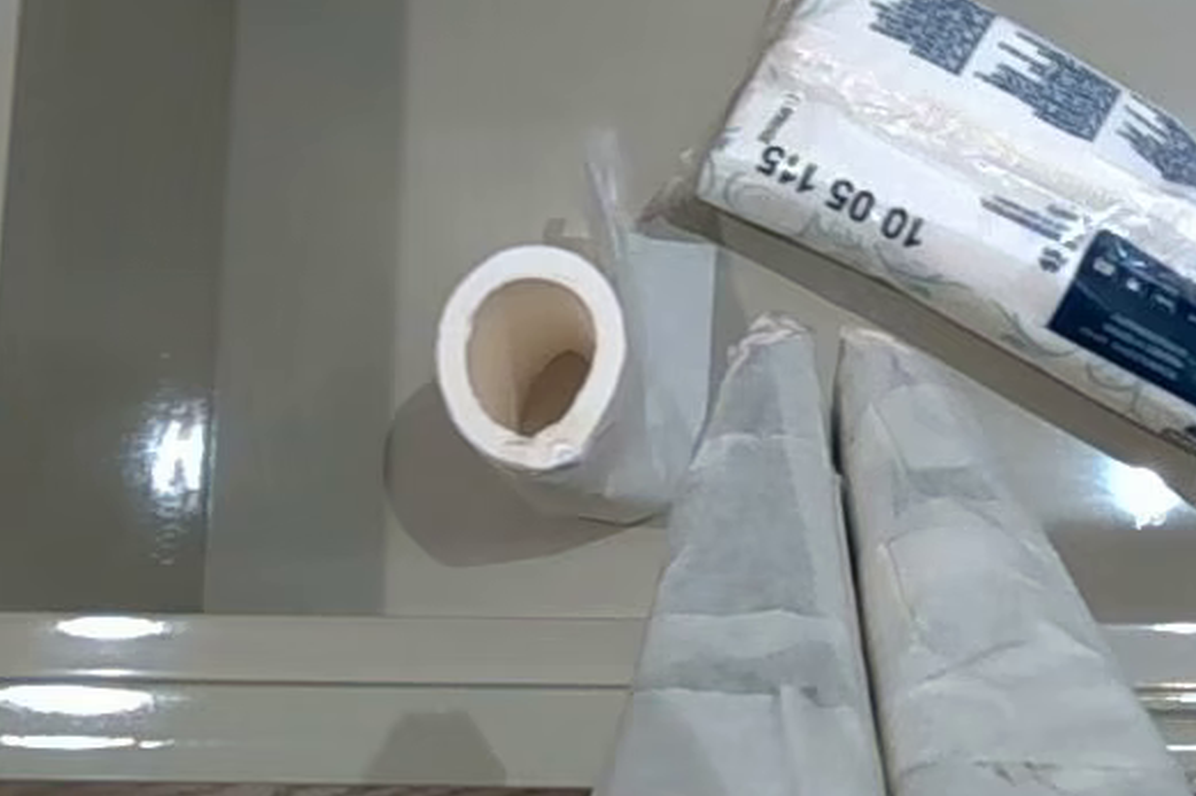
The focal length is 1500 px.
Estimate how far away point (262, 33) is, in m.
0.524
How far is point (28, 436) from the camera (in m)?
0.373
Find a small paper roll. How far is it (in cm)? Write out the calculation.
Pixel: (531, 338)
Opposite edges: (453, 421), (631, 367)
Size in pixels = sqrt((631 - 453)^2 + (421 - 367)^2) = 186 px
Physical size ≈ 4.9 cm
Depth = focal length * physical size / size in pixels = 1500 * 4.9 / 186 = 39.5 cm
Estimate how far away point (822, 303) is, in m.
0.500
